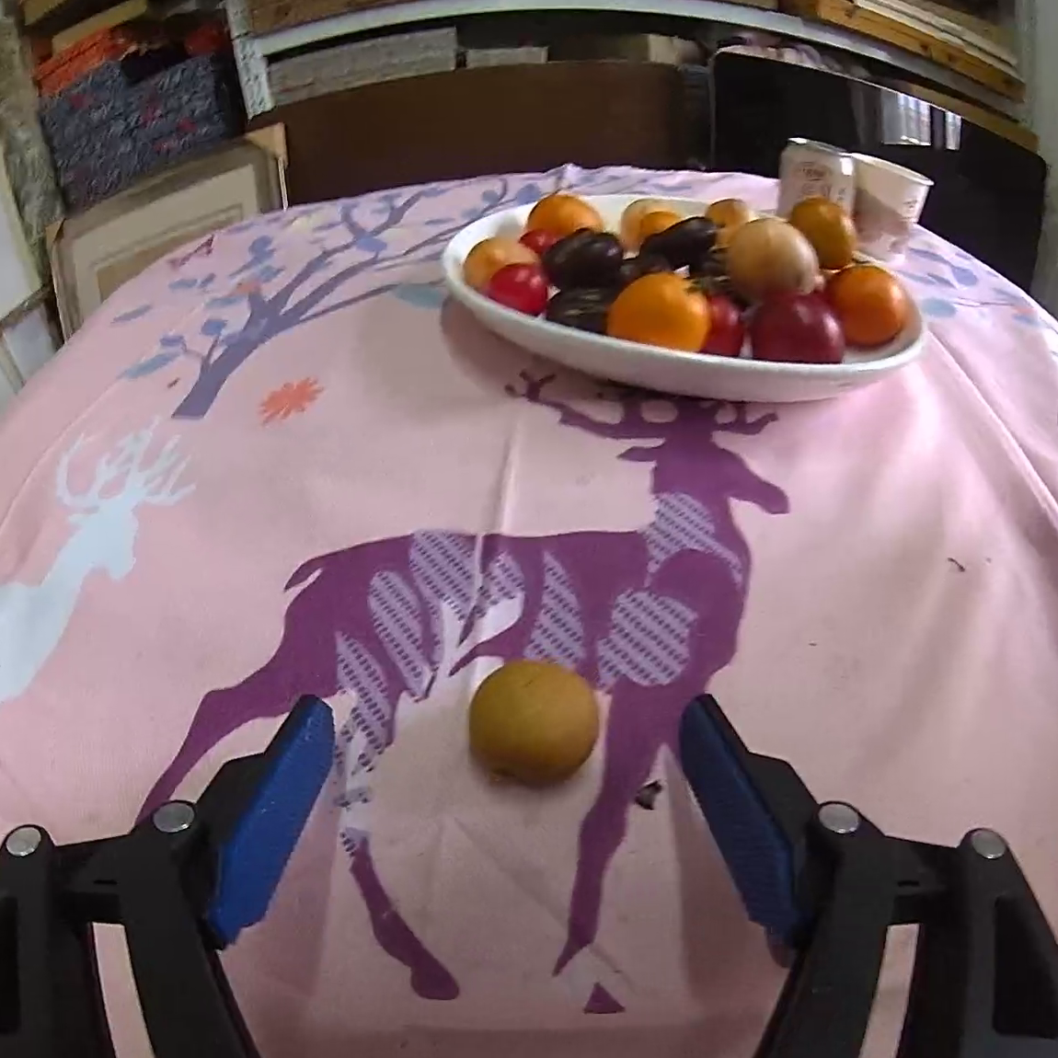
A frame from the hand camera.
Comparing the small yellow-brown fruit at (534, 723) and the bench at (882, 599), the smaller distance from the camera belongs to the small yellow-brown fruit.
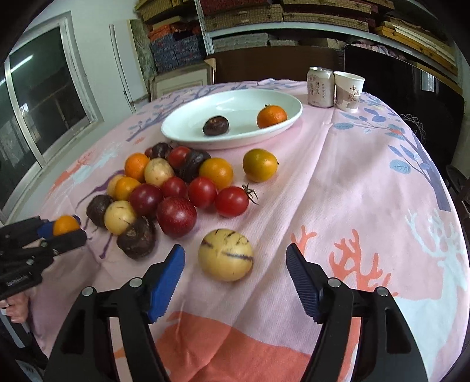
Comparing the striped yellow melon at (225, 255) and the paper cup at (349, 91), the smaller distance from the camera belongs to the striped yellow melon.
